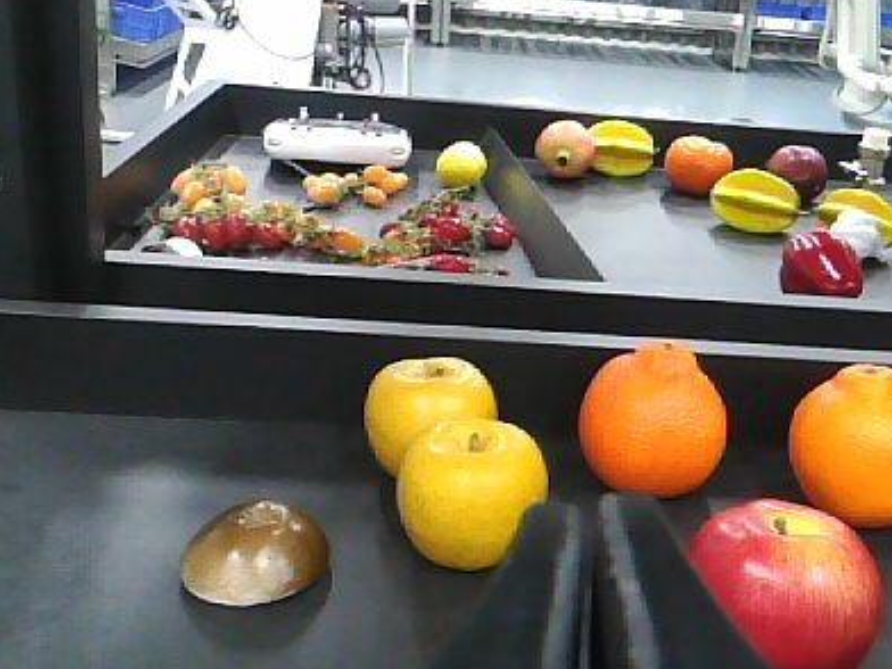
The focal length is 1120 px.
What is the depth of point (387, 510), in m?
0.673
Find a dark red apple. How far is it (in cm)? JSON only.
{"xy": [790, 574], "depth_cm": 51.7}
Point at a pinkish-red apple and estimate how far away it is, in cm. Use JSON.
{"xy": [563, 146], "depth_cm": 141.6}
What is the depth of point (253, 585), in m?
0.574
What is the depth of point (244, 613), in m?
0.566
